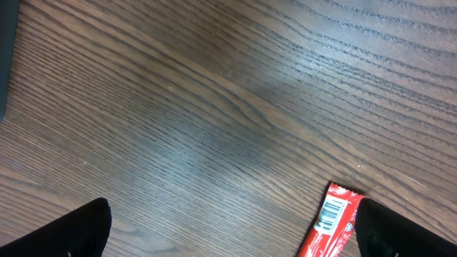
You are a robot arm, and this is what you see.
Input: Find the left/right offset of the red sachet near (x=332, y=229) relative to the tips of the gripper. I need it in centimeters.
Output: right 8.7
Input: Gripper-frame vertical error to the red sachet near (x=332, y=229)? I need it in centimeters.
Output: down 8.7
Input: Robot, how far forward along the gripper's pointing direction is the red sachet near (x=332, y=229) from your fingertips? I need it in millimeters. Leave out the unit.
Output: 65
